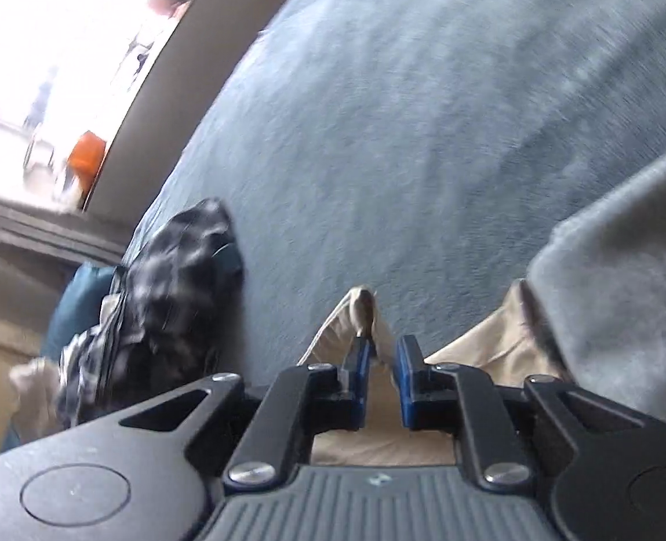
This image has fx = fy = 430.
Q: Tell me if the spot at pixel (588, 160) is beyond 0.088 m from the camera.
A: Yes
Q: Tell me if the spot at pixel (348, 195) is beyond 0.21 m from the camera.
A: Yes
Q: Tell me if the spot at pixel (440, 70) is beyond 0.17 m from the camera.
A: Yes
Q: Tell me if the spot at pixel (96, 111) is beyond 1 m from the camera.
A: Yes
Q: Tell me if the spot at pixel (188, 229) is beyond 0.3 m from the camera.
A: Yes
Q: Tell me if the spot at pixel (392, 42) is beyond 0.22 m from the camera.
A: Yes
